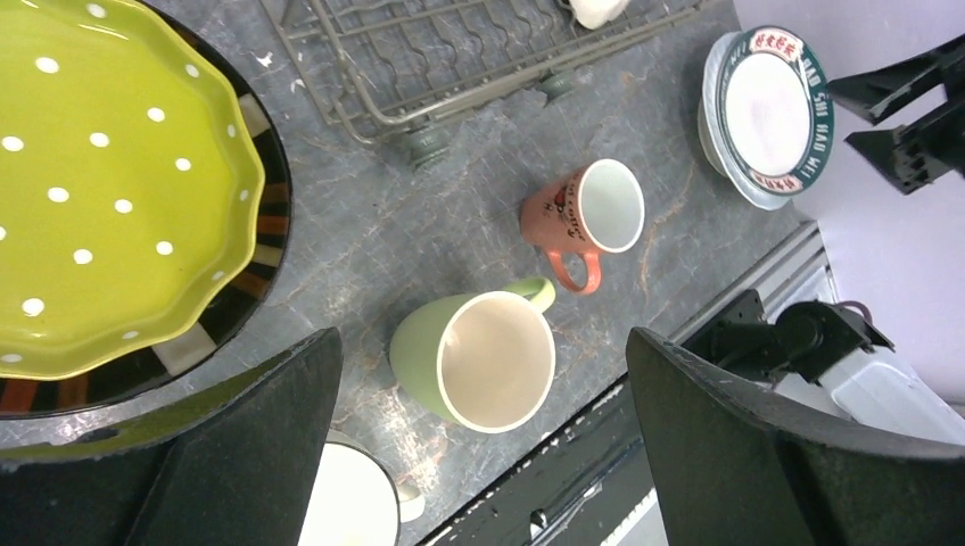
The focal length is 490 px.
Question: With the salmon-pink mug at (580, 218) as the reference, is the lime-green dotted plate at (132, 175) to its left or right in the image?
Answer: left

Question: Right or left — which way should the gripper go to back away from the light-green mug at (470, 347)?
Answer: right

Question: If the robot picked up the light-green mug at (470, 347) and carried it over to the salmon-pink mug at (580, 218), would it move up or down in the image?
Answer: up

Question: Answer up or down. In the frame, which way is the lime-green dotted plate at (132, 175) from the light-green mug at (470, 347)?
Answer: up

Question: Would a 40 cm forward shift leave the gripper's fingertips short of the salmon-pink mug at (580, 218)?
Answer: no

